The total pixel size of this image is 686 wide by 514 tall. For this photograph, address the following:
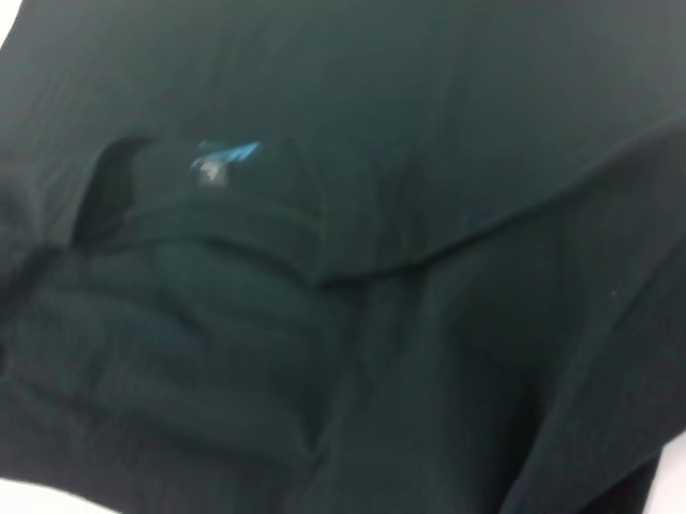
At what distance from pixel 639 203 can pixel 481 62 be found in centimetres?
11.8

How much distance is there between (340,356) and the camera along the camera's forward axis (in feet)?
0.907

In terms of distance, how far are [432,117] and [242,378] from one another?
15.7 centimetres

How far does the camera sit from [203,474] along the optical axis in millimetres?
275

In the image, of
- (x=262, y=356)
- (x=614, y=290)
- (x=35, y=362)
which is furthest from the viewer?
(x=35, y=362)

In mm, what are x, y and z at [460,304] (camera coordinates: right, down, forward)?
(45, 19, 264)

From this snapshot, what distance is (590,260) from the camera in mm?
254

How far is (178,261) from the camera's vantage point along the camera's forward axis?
34.7 centimetres

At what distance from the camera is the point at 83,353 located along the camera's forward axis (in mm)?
341

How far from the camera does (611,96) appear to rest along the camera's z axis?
0.288 meters

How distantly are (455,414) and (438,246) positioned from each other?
0.248 ft

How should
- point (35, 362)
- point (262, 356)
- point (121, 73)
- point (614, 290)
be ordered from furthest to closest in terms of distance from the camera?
point (121, 73), point (35, 362), point (262, 356), point (614, 290)

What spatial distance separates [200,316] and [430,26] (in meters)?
0.201

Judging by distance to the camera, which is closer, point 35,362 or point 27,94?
point 35,362

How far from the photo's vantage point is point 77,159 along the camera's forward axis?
0.439 m

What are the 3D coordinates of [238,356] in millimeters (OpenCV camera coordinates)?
(-51, 45, 299)

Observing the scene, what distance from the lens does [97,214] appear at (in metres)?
0.398

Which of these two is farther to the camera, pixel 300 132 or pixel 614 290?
pixel 300 132

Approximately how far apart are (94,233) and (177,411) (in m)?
0.145

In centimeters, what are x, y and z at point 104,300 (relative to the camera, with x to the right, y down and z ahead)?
(-13.3, 2.3, 35.6)

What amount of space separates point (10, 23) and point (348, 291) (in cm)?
50.0

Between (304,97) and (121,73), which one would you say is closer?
(304,97)

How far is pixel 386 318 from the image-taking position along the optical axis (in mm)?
276
